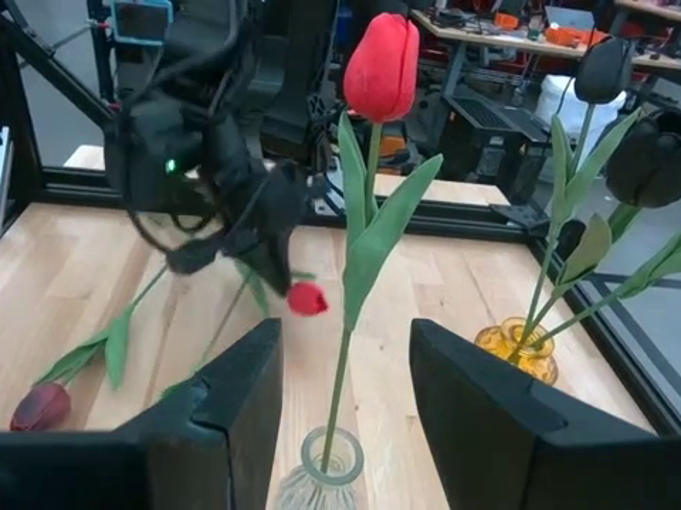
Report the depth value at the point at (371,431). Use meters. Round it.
0.41 m.
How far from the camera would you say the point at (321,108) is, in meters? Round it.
0.57 m.
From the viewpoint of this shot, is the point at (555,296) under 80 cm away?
Yes.
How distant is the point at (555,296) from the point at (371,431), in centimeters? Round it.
20 cm.
